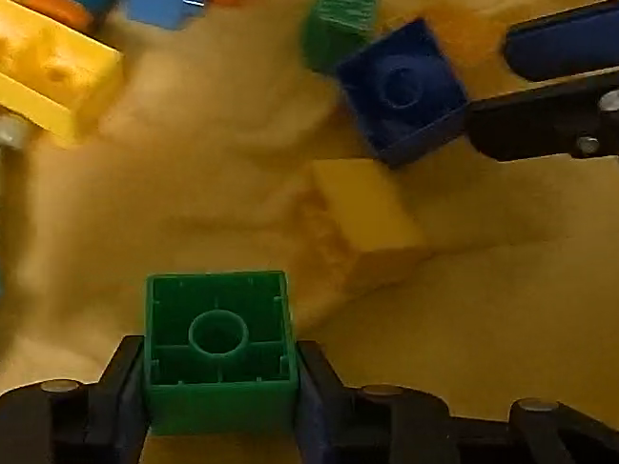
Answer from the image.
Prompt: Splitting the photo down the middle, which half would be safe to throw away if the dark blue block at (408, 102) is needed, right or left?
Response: left

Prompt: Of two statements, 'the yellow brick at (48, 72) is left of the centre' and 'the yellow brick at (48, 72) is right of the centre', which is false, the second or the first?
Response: the second

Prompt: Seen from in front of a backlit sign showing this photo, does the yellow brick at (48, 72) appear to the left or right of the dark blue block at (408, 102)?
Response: left

